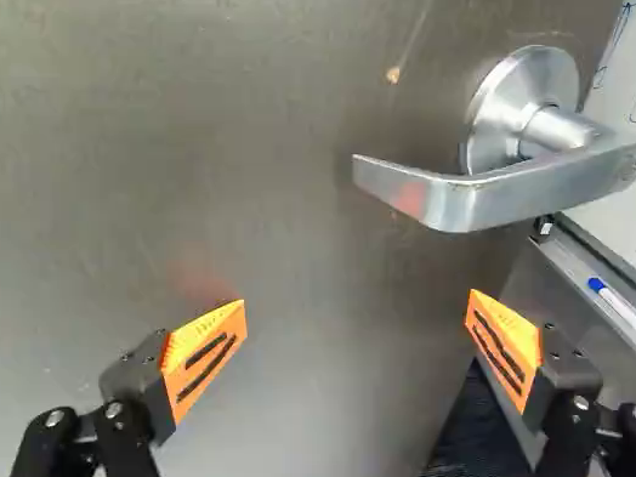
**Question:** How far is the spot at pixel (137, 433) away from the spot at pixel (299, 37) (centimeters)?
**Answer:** ~16.1 cm

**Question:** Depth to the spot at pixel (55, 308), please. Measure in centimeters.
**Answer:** ~15.0 cm

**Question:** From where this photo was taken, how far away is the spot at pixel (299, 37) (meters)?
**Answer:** ~0.125 m

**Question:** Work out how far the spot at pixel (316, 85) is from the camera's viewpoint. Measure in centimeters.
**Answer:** ~13.6 cm

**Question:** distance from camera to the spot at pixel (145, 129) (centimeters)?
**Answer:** ~13.1 cm

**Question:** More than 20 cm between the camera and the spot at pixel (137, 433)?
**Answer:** no

